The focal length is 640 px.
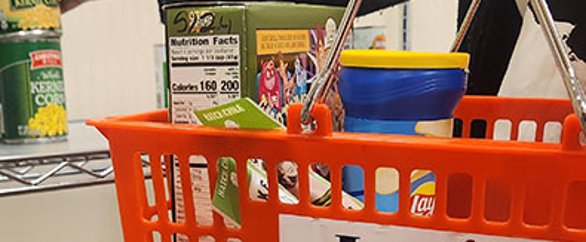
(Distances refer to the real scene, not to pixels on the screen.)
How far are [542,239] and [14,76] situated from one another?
2.15 feet

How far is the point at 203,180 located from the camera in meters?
0.40

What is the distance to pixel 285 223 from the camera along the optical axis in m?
0.34

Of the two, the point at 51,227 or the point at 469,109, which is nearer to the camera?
the point at 469,109

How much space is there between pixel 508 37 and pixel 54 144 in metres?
0.54

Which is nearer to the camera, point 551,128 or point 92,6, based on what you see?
point 551,128

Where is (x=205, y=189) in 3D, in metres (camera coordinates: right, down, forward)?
(-0.06, 0.04, 0.40)

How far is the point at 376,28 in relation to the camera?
4.12 ft

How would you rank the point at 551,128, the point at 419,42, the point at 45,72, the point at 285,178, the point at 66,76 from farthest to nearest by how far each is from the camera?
the point at 419,42 → the point at 66,76 → the point at 45,72 → the point at 551,128 → the point at 285,178

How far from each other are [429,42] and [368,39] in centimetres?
43

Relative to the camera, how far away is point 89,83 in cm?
117

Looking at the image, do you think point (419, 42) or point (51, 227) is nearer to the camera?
point (51, 227)

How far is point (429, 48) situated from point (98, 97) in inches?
33.1

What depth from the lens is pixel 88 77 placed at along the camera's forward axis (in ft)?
3.83

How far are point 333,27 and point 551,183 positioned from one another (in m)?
0.22

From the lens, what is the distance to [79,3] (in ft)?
3.06

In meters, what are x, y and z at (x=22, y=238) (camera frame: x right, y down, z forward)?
(-0.50, 0.22, 1.13)

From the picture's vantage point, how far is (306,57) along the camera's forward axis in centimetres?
44

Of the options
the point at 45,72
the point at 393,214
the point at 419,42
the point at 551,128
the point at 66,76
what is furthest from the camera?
the point at 419,42

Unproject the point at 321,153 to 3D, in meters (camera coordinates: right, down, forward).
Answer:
(0.01, 0.02, 0.32)

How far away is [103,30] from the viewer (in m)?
1.17

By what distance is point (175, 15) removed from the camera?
1.28 feet

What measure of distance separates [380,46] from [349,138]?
0.95m
